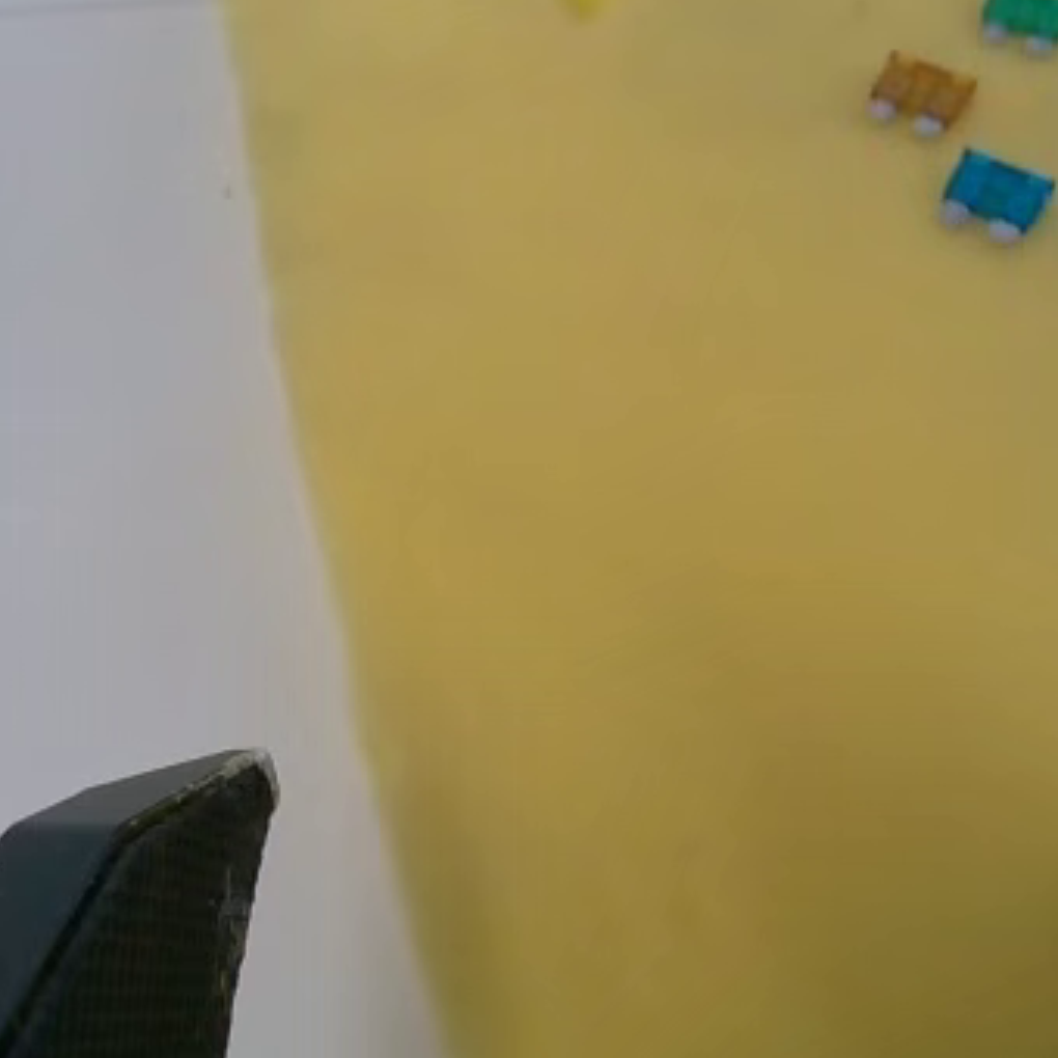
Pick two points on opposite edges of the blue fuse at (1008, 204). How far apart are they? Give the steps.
Physical size ≈ 1.6 cm
Endpoints: (950, 183), (1041, 216)
Size in the image = √((1041 - 950)² + (216 - 183)²) = 97 px
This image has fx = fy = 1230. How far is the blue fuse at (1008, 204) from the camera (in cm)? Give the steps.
Depth = focal length · physical size / size in the image = 1230 · 1.6 / 97 = 20.3 cm
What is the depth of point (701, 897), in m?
0.117
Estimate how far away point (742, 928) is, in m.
0.114
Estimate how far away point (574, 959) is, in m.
0.115
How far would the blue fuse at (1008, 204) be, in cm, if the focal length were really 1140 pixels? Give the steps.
Depth = focal length · physical size / size in the image = 1140 · 1.6 / 97 = 18.8 cm
